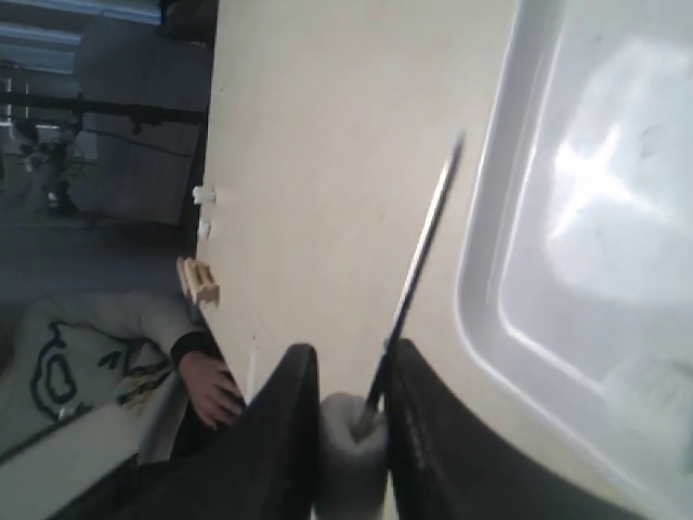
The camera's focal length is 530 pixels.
Comparing the spot at (x=571, y=356) and the spot at (x=485, y=180), the smaller distance from the camera belongs to the spot at (x=571, y=356).
Measured from the camera, the spot at (x=691, y=244) is 14.5 centimeters away.
From the viewpoint of this photo, the spot at (x=41, y=269) is 160.8 centimeters away.
The spot at (x=303, y=412) has a depth from the camera of 9.2 centimeters.
The distance from the spot at (x=571, y=356) to the spot at (x=636, y=455) is 3.6 centimeters.
The real-world distance between the spot at (x=485, y=180) and the spot at (x=303, y=412) is approximately 14.8 centimeters.
The camera sees the spot at (x=636, y=455) at a depth of 15.3 centimeters.
